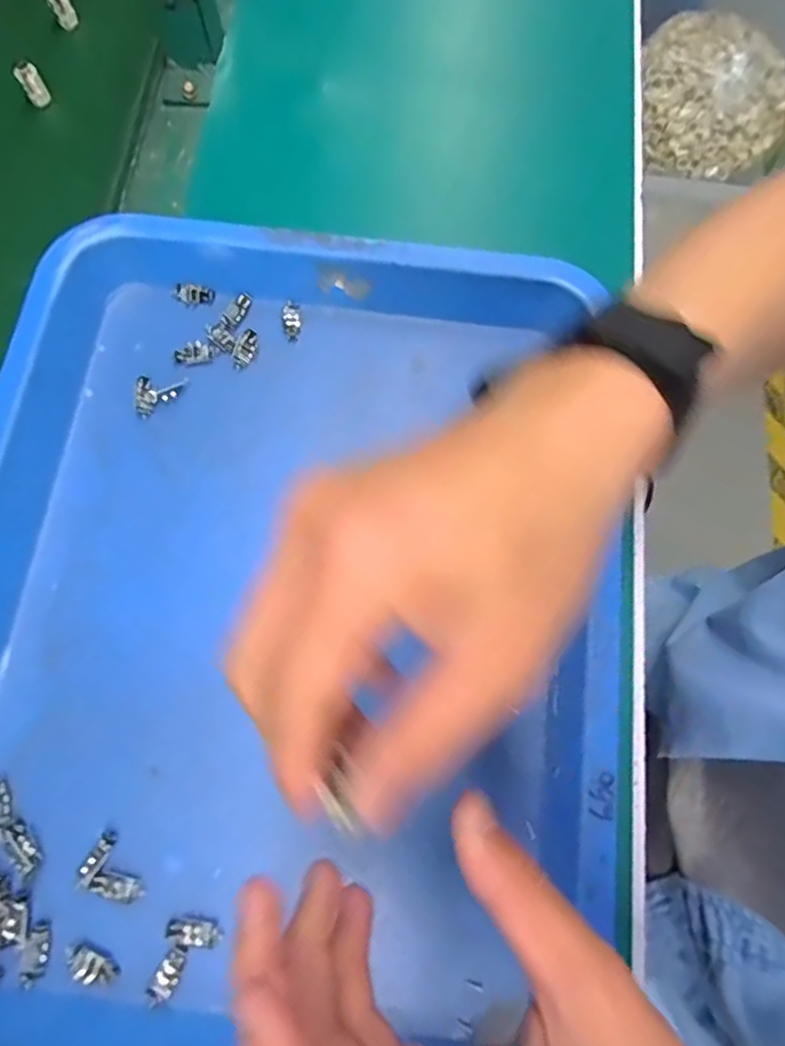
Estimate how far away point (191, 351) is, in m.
0.38
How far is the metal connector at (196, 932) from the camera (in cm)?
29.3
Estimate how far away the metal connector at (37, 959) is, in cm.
29.2
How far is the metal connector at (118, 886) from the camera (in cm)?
29.7
